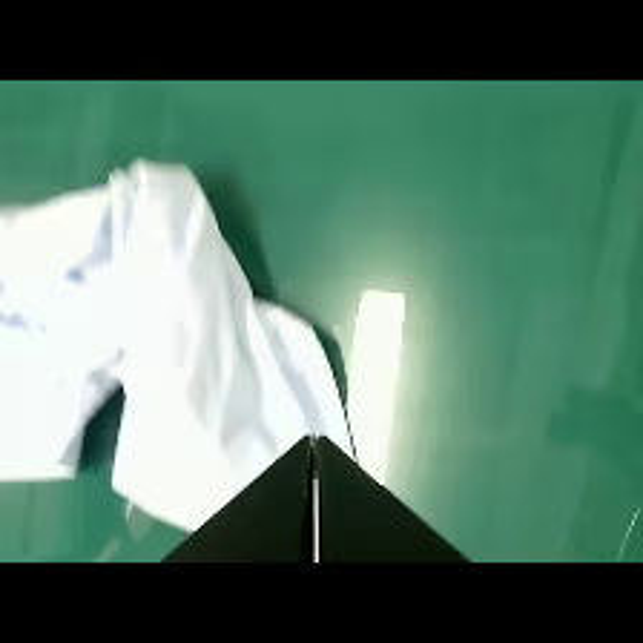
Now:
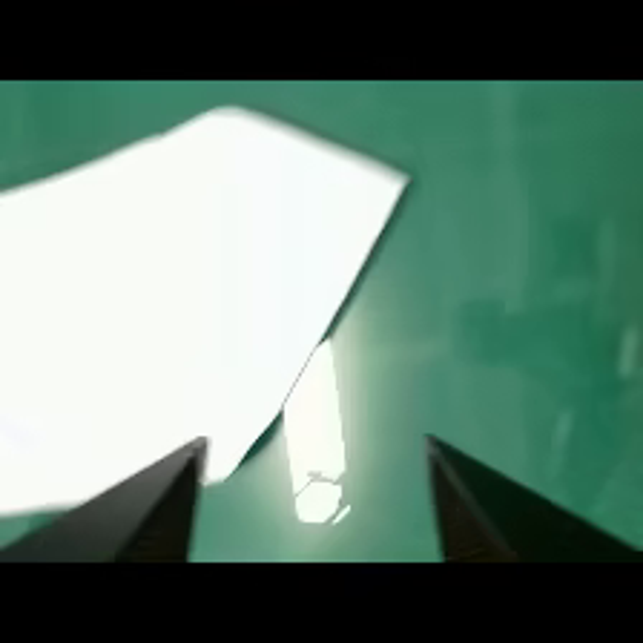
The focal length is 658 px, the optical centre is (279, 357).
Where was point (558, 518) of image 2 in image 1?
on the gripper
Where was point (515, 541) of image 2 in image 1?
on the gripper
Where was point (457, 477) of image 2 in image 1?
on the gripper
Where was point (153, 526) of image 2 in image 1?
on the gripper
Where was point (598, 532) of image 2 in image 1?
on the gripper
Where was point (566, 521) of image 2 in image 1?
on the gripper
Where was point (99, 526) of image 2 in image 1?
on the gripper
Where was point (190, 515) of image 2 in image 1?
on the gripper
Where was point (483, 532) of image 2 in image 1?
on the gripper
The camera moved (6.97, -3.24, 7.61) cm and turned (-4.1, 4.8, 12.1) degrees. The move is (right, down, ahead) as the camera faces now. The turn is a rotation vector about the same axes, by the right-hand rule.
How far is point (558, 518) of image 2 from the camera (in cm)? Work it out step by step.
In image 1: it moves with the camera, so can't triangulate
Depth: about 12.4 cm
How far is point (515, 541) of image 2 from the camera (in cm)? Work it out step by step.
In image 1: it moves with the camera, so can't triangulate
Depth: about 12.4 cm
